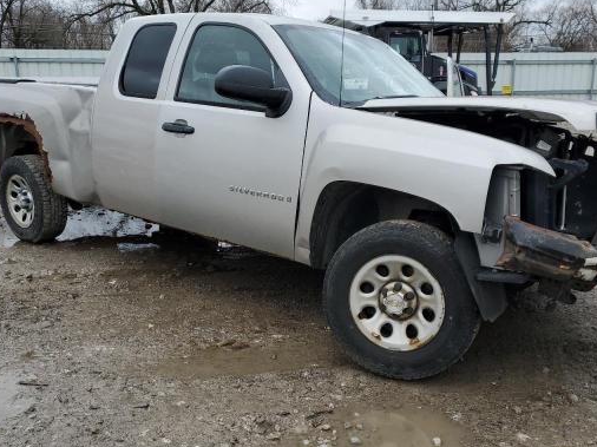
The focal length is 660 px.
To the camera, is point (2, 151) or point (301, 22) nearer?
point (301, 22)

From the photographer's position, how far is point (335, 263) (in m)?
3.57

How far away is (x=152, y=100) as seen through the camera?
15.0 ft

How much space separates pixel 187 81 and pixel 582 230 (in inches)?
106

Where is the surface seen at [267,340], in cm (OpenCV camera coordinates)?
(-19, 71, 406)

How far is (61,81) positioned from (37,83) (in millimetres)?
889

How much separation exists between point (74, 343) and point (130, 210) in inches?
49.7

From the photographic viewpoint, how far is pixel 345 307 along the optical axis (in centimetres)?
354

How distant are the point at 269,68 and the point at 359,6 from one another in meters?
13.1

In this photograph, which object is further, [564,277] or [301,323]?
[301,323]

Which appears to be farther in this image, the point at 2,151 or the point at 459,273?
the point at 2,151

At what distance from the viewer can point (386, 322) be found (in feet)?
11.4

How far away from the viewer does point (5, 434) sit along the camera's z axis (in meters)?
2.99

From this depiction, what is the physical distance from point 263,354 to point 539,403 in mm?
1515

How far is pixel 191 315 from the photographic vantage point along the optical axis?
4446 mm

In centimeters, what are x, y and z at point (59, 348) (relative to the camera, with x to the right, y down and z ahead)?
(-139, 73, 390)

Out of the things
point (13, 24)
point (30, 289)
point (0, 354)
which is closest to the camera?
point (0, 354)

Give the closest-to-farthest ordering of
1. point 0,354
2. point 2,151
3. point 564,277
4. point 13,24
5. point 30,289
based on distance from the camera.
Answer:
point 564,277
point 0,354
point 30,289
point 2,151
point 13,24

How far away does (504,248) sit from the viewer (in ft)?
10.4

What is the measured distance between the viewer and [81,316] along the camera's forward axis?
4.40 metres

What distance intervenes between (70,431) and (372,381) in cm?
149

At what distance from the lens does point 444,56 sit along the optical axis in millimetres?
16777

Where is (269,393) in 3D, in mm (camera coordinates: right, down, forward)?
(-146, 859, 3375)
